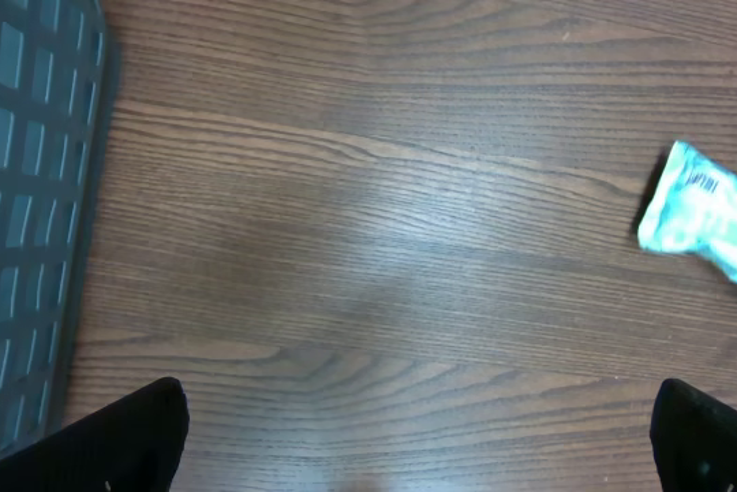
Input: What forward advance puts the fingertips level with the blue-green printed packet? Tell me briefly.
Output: Looks like 25.2 centimetres.
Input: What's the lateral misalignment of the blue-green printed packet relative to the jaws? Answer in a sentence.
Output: It's 23.3 centimetres to the right.
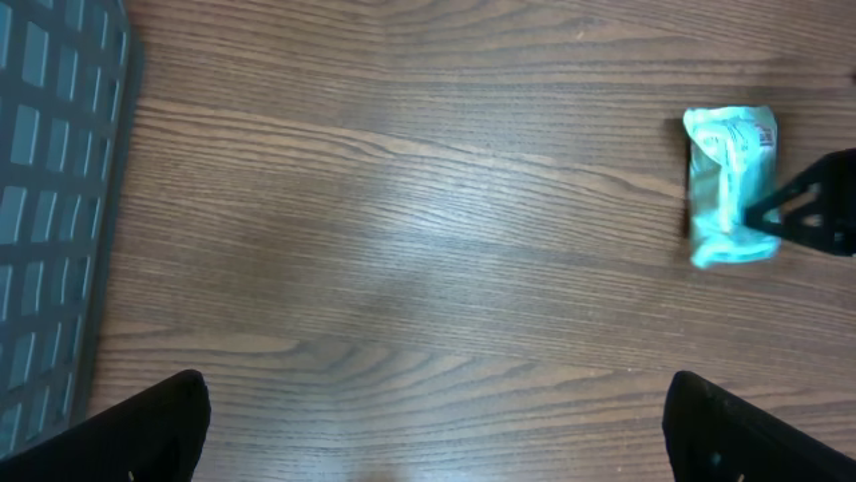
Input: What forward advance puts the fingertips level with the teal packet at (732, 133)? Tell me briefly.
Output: Looks like 26.5 centimetres.
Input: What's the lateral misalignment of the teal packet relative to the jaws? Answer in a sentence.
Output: It's 23.3 centimetres to the right.
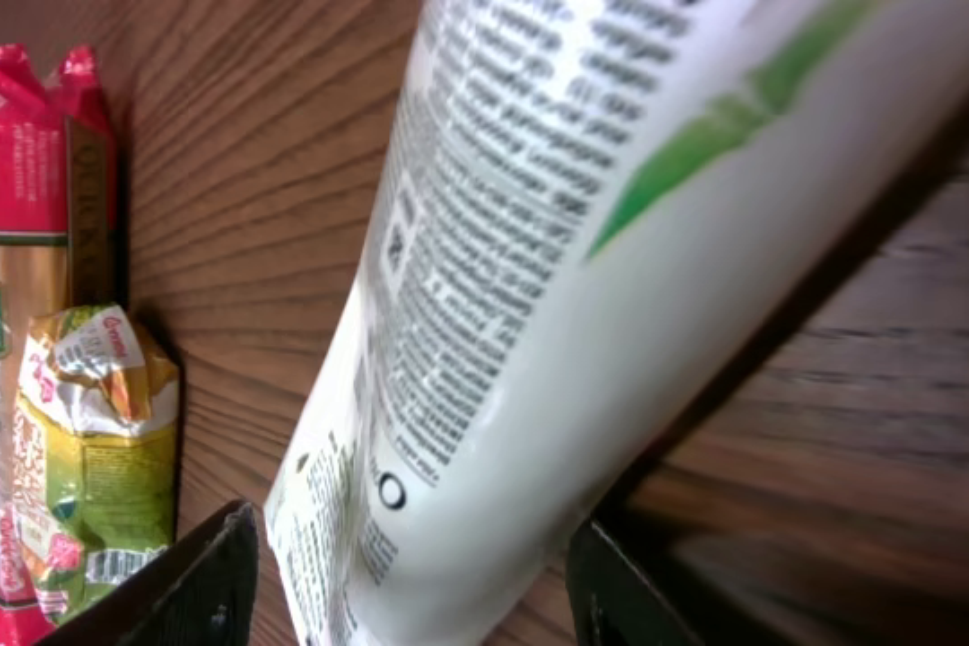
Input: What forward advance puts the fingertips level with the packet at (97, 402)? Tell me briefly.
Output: Looks like 9.8 centimetres.
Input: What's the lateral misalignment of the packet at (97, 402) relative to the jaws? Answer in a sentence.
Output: It's 10.9 centimetres to the left.
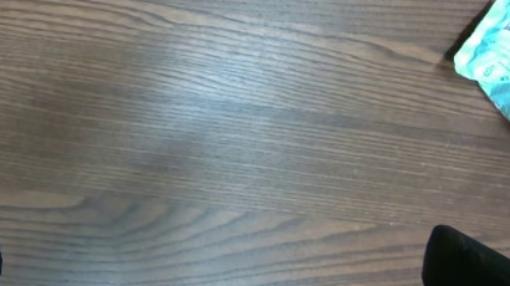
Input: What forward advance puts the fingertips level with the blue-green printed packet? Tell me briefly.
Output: Looks like 26.0 centimetres.
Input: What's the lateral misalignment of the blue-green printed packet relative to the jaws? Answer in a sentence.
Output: It's 26.1 centimetres to the right.
